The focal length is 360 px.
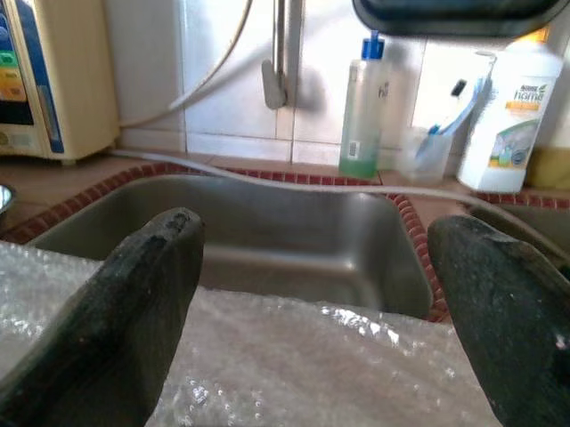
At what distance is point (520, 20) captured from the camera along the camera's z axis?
1.464ft

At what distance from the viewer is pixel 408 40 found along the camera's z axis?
537 millimetres

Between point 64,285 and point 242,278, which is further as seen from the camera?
point 242,278

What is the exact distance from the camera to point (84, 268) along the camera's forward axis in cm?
24.4

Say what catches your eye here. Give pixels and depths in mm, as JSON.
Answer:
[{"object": "bottle", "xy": [521, 102], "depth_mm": 475}]

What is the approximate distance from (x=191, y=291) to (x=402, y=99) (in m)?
0.561

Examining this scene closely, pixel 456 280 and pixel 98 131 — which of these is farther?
pixel 98 131

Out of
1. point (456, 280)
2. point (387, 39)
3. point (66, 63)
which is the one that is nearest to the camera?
point (456, 280)

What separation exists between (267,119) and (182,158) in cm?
16.2

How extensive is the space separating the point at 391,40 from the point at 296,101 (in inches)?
6.79

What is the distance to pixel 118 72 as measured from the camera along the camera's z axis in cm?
60.7

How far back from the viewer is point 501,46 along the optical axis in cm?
49.8

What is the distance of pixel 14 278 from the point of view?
230 mm

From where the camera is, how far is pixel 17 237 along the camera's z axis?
1.156 feet

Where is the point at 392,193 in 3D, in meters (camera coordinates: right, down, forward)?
(0.160, -0.022, 0.515)

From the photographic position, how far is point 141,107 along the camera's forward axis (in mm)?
624

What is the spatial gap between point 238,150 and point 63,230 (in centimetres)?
31.6

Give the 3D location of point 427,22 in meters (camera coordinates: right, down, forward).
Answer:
(0.201, -0.256, 0.486)
